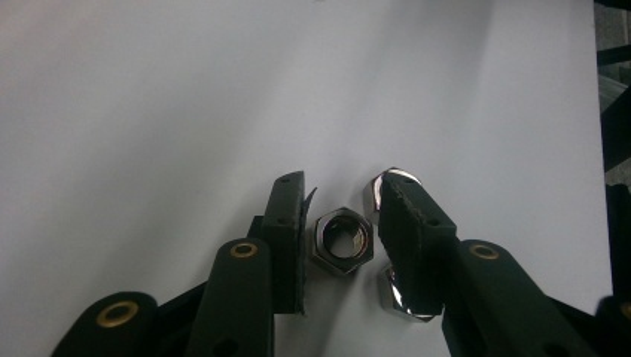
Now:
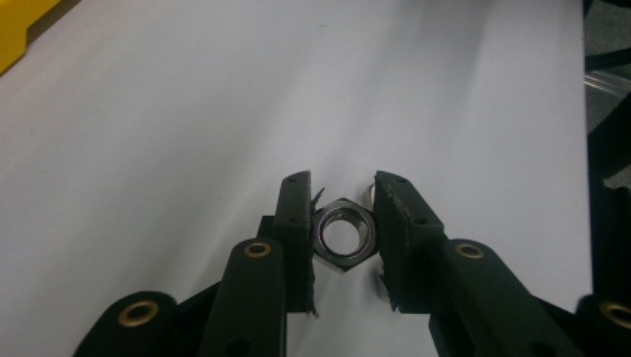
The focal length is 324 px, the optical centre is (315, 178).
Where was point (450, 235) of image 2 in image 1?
[460, 237]
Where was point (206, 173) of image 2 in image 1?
[188, 170]
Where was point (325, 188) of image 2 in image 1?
[317, 187]
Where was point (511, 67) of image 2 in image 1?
[516, 57]
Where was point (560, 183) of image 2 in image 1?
[571, 180]
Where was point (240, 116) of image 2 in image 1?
[226, 107]
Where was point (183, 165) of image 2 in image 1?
[162, 162]
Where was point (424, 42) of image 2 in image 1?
[425, 30]
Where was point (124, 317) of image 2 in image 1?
on the gripper
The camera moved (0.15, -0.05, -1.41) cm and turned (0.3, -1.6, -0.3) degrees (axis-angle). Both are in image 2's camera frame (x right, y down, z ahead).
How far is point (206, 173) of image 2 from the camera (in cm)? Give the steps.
Match in image 1: (188, 170)
Lens distortion: small
Corrected for the turn = (188, 170) rotated by (-0.3, 1.6, 0.3) degrees = (198, 171)
Disparity in x = 198 - 206 = -8 px, too small to triangulate
Depth ~ 14.6 cm
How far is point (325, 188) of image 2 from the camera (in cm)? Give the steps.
Match in image 1: (317, 187)
Lens distortion: small
Corrected for the turn = (317, 187) rotated by (-0.3, 1.6, 0.3) degrees = (326, 189)
Disparity in x = 326 - 325 = 1 px, too small to triangulate
Depth ~ 15.0 cm
